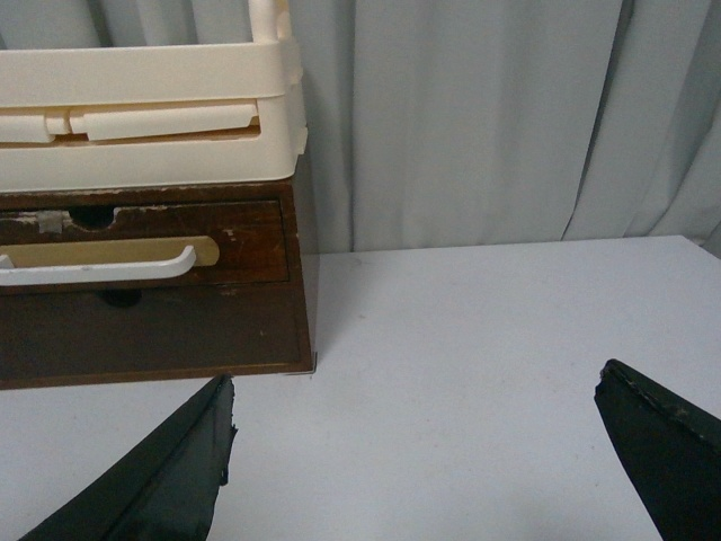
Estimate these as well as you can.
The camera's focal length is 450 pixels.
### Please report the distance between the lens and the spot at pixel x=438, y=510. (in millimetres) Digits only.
343

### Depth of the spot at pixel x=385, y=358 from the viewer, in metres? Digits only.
0.496

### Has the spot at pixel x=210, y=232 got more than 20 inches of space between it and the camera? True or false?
False

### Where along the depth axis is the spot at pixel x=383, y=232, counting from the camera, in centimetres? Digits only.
69.1

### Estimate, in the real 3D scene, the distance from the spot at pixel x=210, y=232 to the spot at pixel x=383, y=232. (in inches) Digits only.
13.7

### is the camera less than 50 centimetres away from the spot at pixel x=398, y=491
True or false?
True

